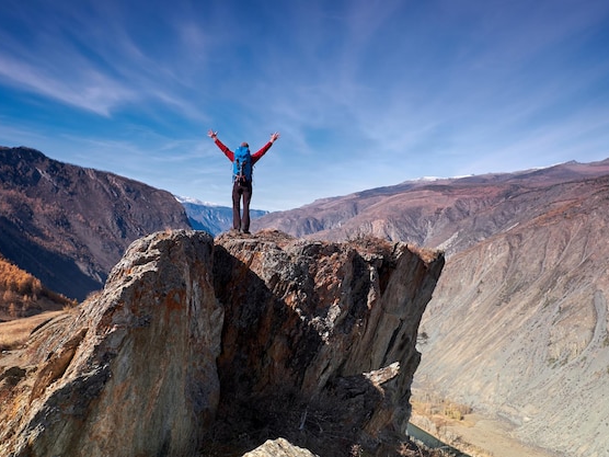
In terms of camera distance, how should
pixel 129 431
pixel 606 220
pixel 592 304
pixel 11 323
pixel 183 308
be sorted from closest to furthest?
1. pixel 129 431
2. pixel 183 308
3. pixel 11 323
4. pixel 592 304
5. pixel 606 220

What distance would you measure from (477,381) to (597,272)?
74.6ft

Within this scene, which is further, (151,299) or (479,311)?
(479,311)

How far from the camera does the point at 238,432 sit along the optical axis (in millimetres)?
7880

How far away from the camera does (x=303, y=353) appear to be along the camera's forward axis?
9.66 m

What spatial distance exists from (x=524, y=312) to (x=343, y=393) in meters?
57.0

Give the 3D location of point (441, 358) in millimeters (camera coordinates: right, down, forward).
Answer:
(19884, 18939, 59616)

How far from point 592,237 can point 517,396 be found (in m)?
33.3

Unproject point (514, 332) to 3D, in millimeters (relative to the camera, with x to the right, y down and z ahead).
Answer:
(27788, 13846, 54857)

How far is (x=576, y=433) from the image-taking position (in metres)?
35.9

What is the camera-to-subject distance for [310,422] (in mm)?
8638

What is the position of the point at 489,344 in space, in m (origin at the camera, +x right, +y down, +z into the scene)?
(25.01, 15.80, 56.02)

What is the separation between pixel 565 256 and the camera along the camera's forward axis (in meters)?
64.7

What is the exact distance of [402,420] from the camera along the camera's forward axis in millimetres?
15418

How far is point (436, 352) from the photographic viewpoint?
62.1 m

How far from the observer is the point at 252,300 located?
975cm

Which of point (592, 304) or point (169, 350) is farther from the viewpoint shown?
point (592, 304)

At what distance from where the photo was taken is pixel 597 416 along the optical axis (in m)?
36.1

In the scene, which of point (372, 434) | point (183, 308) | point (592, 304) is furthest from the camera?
point (592, 304)

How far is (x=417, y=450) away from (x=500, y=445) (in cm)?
3136

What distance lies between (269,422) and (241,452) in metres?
0.89

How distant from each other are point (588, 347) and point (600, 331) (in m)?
2.63
